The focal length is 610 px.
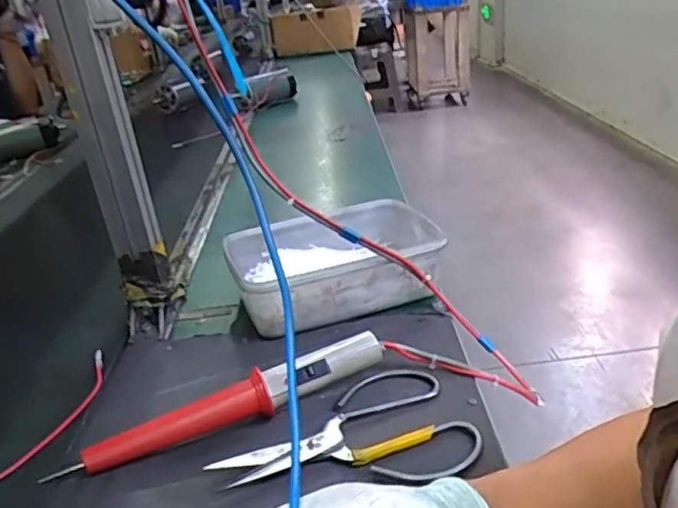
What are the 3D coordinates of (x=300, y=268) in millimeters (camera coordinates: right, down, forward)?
(-47, 17, 742)

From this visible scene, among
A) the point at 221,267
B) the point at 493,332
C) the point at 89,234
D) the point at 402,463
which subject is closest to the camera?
the point at 402,463

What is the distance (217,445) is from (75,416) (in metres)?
0.139

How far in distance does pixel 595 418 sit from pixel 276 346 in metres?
1.141

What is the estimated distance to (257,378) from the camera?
0.504 m

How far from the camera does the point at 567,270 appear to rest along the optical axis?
2341 mm

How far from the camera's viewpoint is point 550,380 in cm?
160.7

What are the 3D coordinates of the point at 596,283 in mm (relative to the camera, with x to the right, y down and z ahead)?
(868, 99, 2045)

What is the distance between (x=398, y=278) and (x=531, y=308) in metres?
1.728

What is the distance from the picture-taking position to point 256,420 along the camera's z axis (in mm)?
504

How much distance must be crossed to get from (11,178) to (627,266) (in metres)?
1.936

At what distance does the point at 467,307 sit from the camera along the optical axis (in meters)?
2.142

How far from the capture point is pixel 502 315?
7.074 feet

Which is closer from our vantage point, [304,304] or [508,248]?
[304,304]

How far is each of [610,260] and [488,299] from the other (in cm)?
47.6

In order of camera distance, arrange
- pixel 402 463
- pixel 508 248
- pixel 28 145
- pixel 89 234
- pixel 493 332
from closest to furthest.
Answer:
1. pixel 402 463
2. pixel 89 234
3. pixel 28 145
4. pixel 493 332
5. pixel 508 248

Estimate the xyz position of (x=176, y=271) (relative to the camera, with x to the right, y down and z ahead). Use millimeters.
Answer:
(-207, 23, 784)

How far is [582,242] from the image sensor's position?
240.5cm

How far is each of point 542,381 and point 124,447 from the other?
1.344 m

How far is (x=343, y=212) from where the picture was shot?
2.427 ft

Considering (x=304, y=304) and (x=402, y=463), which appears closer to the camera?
(x=402, y=463)

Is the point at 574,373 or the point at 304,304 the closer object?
the point at 304,304

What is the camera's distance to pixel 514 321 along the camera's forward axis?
216.0 cm
